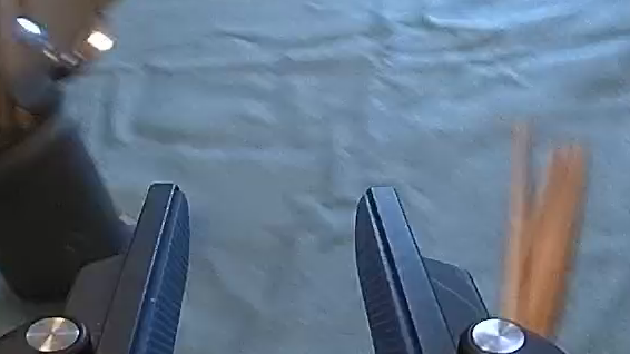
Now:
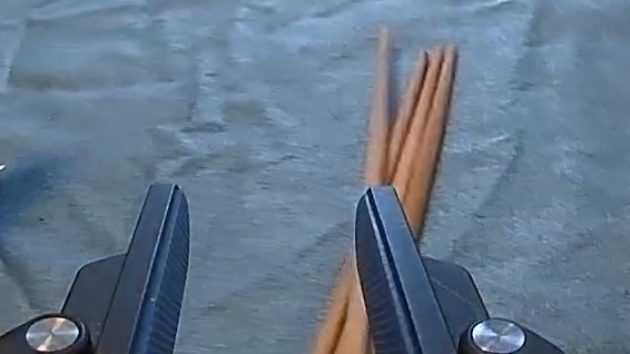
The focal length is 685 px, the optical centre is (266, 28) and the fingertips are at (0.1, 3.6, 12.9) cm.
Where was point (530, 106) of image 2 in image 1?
out of view
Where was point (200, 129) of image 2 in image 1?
[338, 204]
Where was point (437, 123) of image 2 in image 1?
[571, 221]
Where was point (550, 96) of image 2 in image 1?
out of view
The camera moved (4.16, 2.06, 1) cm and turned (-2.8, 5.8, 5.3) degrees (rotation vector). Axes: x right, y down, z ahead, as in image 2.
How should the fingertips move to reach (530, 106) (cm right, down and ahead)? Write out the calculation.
Same point in image 1: out of view, so can't triangulate
Depth ≈ 27.8 cm
Right of the camera ≈ 11.3 cm
Down from the camera ≈ 3.4 cm
From the fingertips = (right, down, depth) - fingertips = (11.3, 3.4, 27.8) - (0.1, 3.6, 12.9) = (11.2, -0.2, 14.9) cm
Between the fingers? no
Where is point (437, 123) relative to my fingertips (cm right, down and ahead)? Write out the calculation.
Same point in image 1: (571, 221)
Lens distortion: too large to triangulate
Depth ≈ 28.5 cm
Right of the camera ≈ 7.3 cm
Down from the camera ≈ 4.1 cm
From the fingertips = (right, down, depth) - fingertips = (7.3, 4.1, 28.5) - (0.1, 3.6, 12.9) = (7.2, 0.5, 15.6) cm
Between the fingers? no
